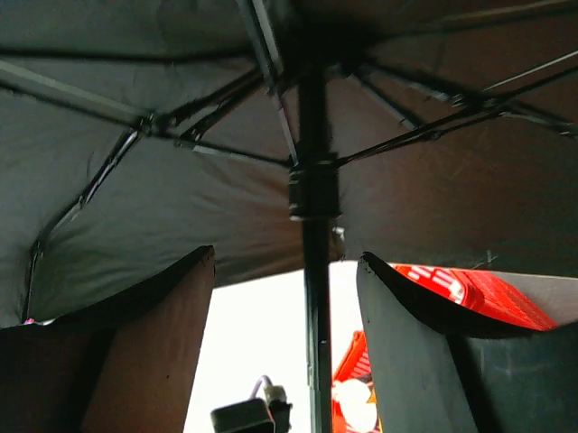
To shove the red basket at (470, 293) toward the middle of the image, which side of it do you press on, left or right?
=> Right.
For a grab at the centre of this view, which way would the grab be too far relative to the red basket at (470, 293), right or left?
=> Left.
